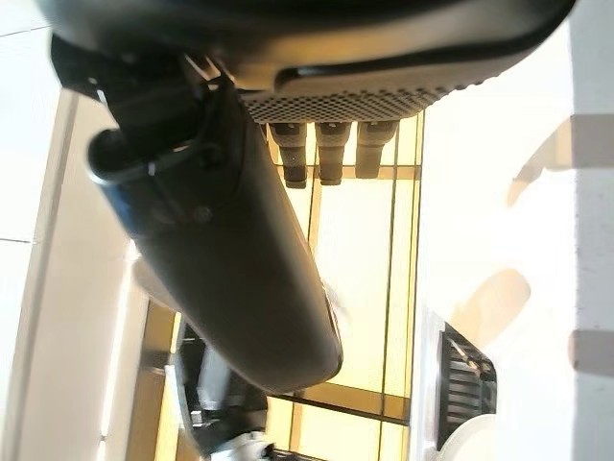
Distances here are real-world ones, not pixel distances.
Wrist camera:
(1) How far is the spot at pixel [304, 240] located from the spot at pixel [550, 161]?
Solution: 17.1 centimetres
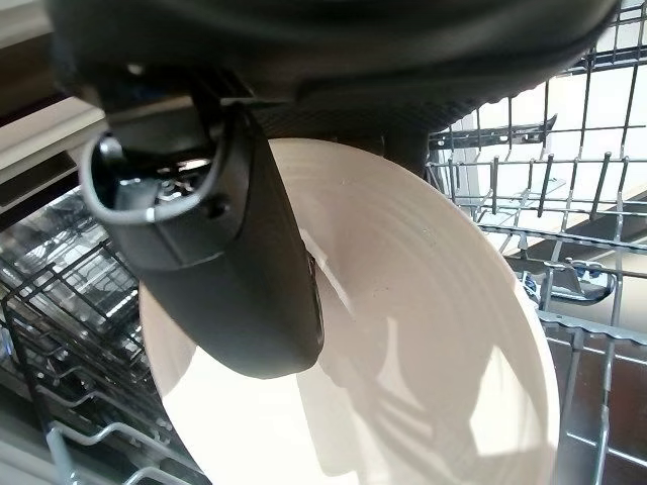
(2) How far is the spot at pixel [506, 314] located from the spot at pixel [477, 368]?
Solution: 2.3 centimetres
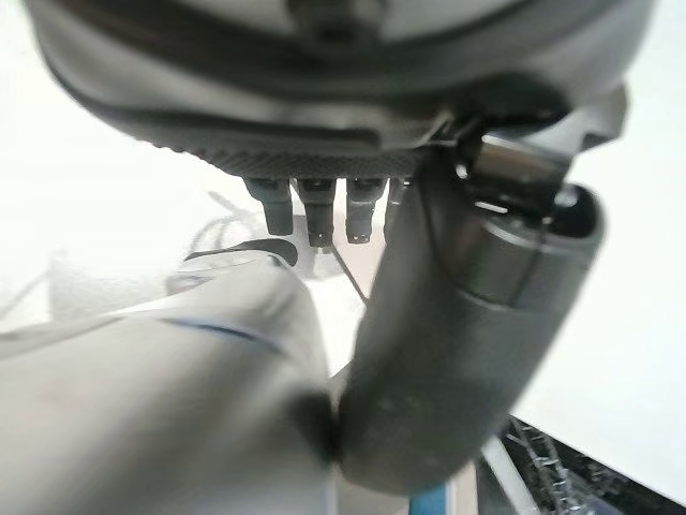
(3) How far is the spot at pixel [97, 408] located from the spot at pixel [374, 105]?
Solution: 9.0 centimetres
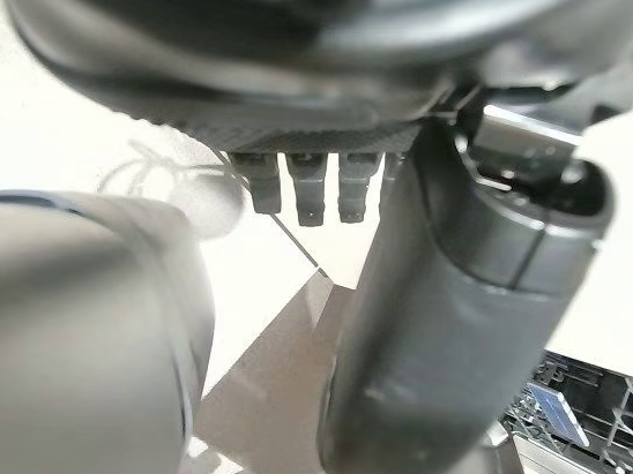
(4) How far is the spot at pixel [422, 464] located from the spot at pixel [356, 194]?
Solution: 10.1 centimetres
